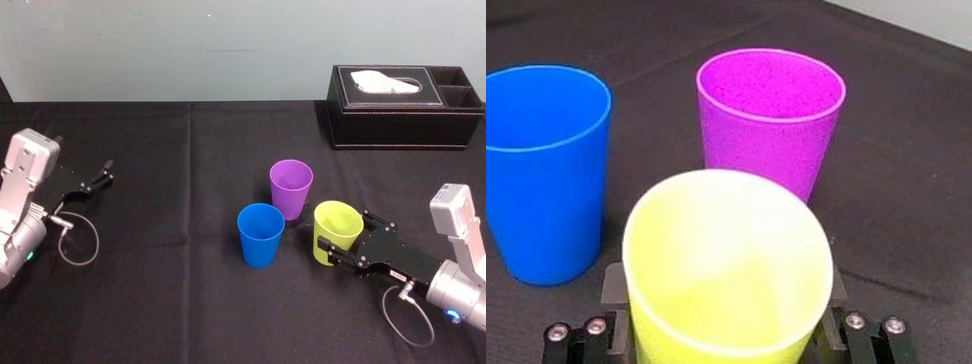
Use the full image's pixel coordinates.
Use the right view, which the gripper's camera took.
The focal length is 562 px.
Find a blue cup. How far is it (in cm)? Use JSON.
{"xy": [535, 169], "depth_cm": 20.0}
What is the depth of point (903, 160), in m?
0.331
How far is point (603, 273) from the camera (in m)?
0.254
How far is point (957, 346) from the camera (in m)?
0.226
